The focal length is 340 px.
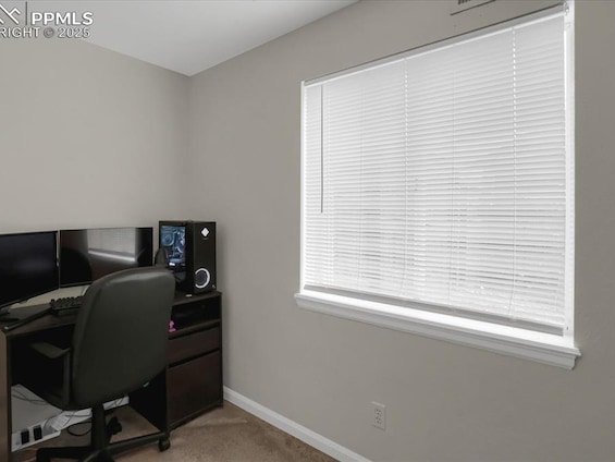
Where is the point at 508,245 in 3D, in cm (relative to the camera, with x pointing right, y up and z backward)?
(85, -6, -146)

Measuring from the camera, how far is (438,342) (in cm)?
161

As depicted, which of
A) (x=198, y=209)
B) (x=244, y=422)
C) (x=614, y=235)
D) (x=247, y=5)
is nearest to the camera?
(x=614, y=235)

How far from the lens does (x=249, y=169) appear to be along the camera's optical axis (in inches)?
95.8

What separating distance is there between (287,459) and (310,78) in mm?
2228

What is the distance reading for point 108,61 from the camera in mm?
2438

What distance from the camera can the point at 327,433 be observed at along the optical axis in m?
2.02

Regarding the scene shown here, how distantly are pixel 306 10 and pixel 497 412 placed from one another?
2215mm

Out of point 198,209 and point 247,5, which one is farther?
point 198,209

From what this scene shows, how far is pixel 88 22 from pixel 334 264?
6.86 ft

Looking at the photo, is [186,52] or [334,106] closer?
[334,106]

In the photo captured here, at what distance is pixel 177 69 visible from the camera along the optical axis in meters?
2.77

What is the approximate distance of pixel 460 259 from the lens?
1.59m

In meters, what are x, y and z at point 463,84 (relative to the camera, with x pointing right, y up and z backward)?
(0.71, 0.67, -1.57)

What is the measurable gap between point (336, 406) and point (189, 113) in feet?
8.23

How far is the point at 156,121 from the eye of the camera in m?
2.72

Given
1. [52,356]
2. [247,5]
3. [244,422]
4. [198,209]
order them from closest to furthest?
[52,356], [247,5], [244,422], [198,209]

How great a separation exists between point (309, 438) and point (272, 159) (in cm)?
176

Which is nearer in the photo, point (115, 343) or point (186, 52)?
point (115, 343)

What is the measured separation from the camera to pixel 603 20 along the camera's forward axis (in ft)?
4.03

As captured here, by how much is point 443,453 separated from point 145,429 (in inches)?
72.0

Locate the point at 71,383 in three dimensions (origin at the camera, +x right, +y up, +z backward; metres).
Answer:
(-1.08, -0.69, -1.56)

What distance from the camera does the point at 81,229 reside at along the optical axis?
2205 millimetres
